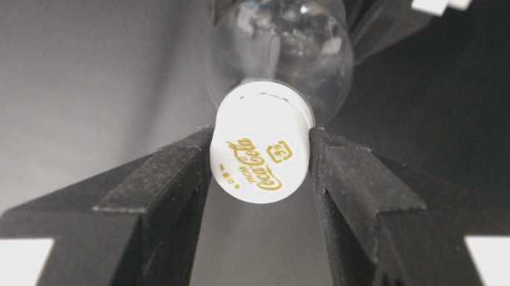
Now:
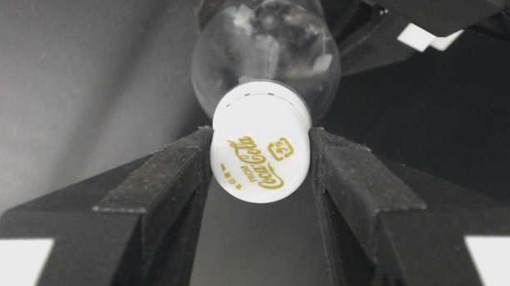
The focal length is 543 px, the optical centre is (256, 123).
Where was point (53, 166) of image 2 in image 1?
hidden
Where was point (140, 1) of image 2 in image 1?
[161, 11]
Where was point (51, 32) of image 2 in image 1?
[85, 55]
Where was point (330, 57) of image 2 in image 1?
[333, 37]
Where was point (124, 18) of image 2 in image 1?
[149, 30]
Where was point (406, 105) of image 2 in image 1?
[446, 73]
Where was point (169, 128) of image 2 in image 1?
hidden
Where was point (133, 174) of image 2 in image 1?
on the gripper
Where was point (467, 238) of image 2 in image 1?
on the gripper
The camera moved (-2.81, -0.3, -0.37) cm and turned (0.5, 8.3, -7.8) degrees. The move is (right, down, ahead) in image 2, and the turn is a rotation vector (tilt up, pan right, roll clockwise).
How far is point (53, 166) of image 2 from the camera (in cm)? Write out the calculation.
Same point in image 1: hidden, so can't triangulate
Depth by eye ~ 39.6 cm
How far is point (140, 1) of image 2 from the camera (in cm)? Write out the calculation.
Same point in image 1: (161, 11)
Lens distortion: small
Corrected for the turn = (161, 11) rotated by (-0.5, -8.3, 7.8) degrees = (94, -6)
Parallax in x = 94 - 140 = -46 px
Pixels from centre = 94 - 256 = -162 px
Depth = (focal length * move right - pixels from centre * move ahead) / parallax = (543 * (-2.81) - (-162) * (-0.37)) / (-46) = (-1525.83 - 59.94) / (-46) = -1585.77 / (-46) = 34.5 cm
